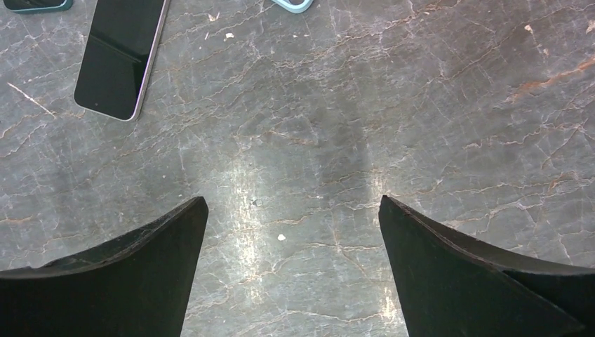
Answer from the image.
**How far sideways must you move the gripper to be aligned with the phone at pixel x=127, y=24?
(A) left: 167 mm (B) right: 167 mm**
A

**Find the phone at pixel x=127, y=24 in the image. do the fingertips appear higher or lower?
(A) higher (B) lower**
B

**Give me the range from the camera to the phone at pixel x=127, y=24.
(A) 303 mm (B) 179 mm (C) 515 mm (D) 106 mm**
A

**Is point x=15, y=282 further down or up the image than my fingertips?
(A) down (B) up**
A

